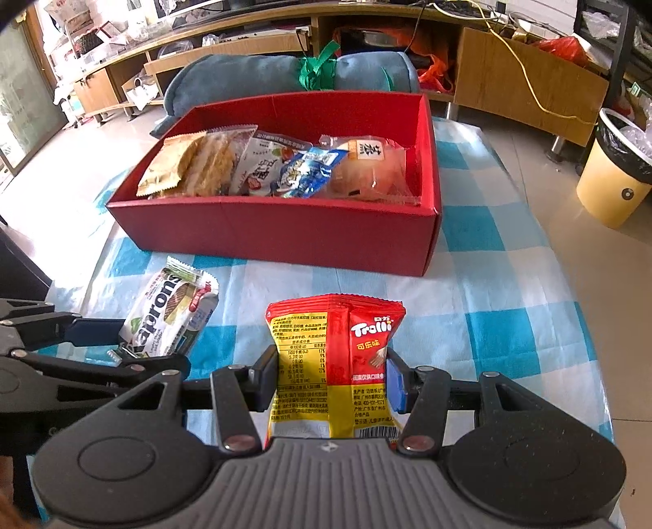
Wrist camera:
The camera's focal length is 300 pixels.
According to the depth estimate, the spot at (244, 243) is 231 mm from the camera.
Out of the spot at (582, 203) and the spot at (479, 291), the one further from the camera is the spot at (582, 203).
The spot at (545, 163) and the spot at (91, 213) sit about 1153 mm from each other.
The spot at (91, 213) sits 331 mm from the camera.
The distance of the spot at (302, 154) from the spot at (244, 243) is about 110 mm.
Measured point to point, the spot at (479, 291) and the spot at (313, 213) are 138 mm apart.
